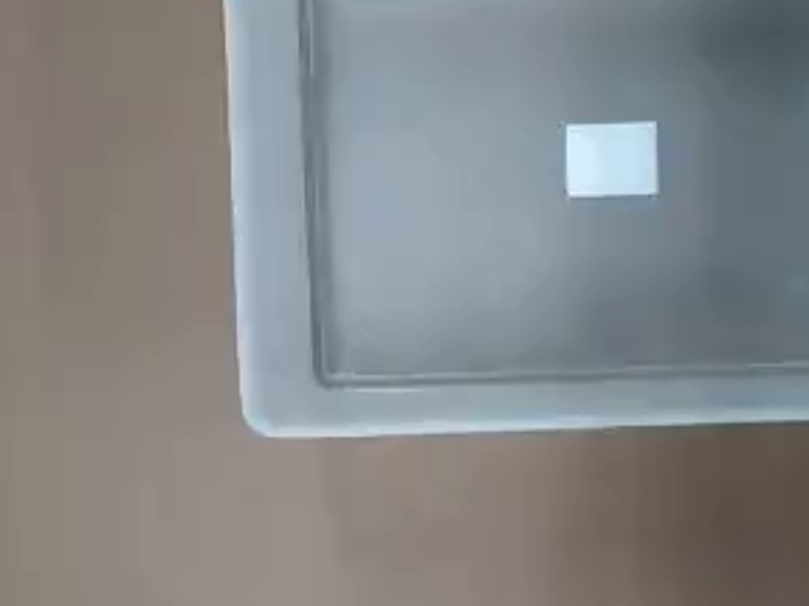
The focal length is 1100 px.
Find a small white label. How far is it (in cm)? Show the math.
Pixel: (610, 156)
Edge pixels: (567, 159), (655, 159)
Apparent size = 655 - 567 = 88 px
Physical size ≈ 4.4 cm
Depth = focal length * physical size / apparent size = 1100 * 4.4 / 88 = 55.0 cm
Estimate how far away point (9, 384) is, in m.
0.56
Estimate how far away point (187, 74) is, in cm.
54.7
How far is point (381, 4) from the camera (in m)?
0.55
